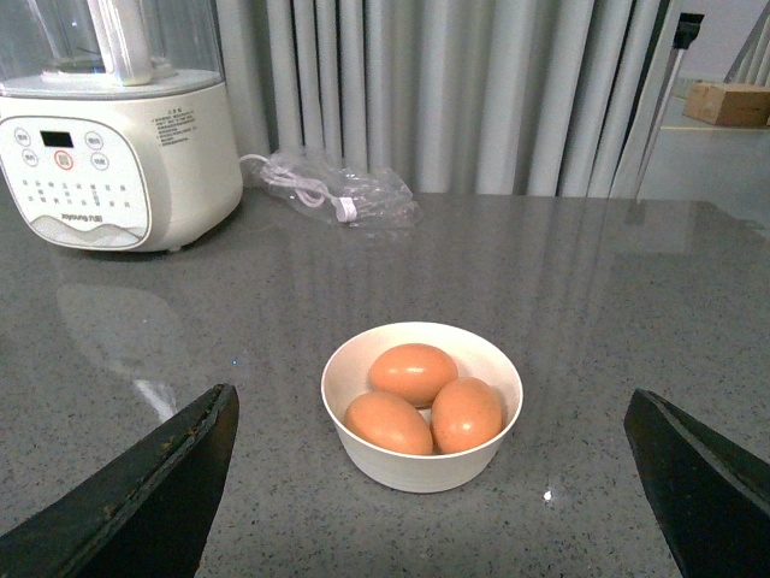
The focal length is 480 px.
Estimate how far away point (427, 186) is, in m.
0.75
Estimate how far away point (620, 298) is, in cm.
46.8
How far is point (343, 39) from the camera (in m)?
0.63
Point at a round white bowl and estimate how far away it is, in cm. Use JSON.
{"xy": [421, 475], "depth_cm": 25.8}
